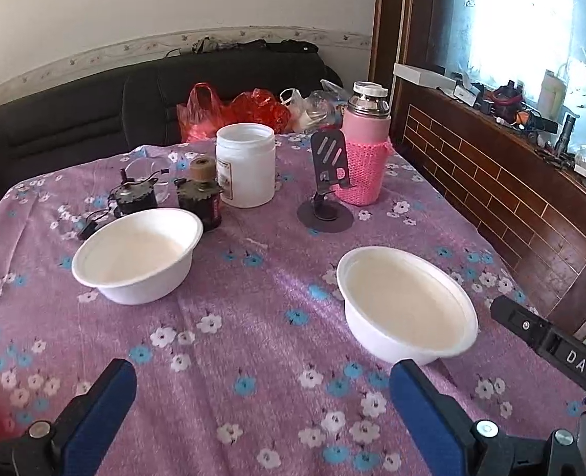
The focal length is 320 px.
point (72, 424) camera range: 5.8 cm
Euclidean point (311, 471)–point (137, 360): 19.3 cm
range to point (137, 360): 26.3 cm
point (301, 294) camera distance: 34.0 cm
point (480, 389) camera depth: 26.2 cm
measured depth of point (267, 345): 29.1 cm
